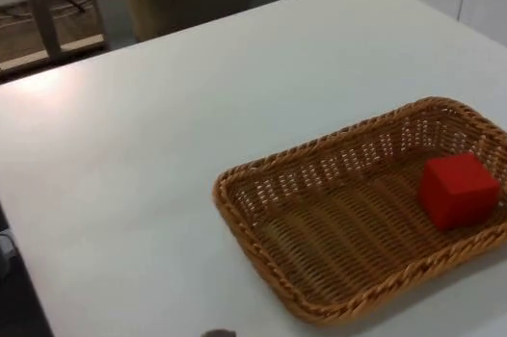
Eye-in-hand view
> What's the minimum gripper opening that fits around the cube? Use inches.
~2.9 inches
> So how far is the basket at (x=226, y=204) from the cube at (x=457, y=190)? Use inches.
~8.2 inches
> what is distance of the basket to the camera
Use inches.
~20.6 inches
